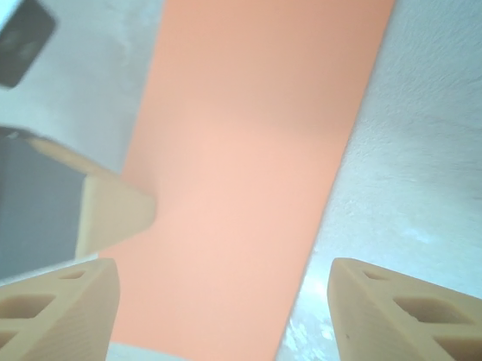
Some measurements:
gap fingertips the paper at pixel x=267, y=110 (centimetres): 8
